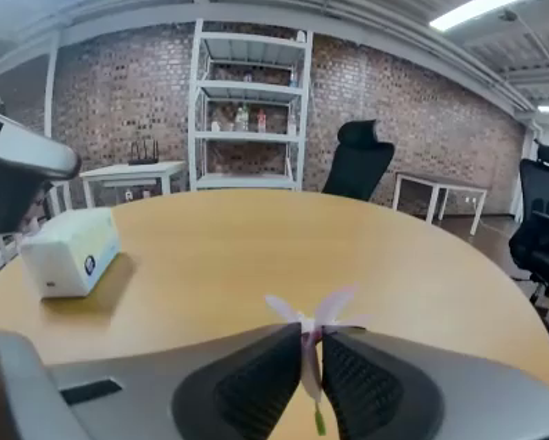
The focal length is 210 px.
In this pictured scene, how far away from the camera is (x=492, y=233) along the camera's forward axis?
6.874ft

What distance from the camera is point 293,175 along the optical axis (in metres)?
2.366

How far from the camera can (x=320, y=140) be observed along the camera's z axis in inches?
90.08

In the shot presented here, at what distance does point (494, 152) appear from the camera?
2.519 meters

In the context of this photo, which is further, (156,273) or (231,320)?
(156,273)

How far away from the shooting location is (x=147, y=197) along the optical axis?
88.84 inches

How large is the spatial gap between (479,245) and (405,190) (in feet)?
4.119

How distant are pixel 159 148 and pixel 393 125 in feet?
9.227

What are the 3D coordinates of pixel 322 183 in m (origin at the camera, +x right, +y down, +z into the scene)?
(0.581, -0.451, 2.461)

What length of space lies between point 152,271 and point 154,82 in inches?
97.06

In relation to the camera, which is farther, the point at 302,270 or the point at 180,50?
the point at 180,50

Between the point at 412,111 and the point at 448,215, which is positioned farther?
the point at 448,215

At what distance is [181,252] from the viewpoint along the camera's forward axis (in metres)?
0.358

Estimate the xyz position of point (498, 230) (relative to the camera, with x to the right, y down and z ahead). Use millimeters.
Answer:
(3569, 161, 2194)

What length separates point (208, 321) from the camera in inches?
8.55

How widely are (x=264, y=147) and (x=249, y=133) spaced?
59.7cm

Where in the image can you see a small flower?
(314, 321)

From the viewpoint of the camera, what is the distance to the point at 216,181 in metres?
1.773
